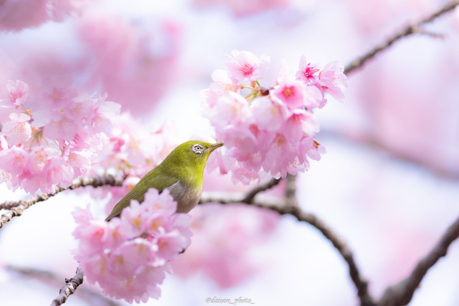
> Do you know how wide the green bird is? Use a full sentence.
The width of the green bird is 4.1 cm.
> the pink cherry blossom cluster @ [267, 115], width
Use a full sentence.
The pink cherry blossom cluster @ [267, 115] has a width of 10.2 cm.
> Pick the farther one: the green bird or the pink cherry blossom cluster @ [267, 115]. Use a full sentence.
In terms of distance to the camera, between the green bird and the pink cherry blossom cluster @ [267, 115] the larger belongs to the green bird.
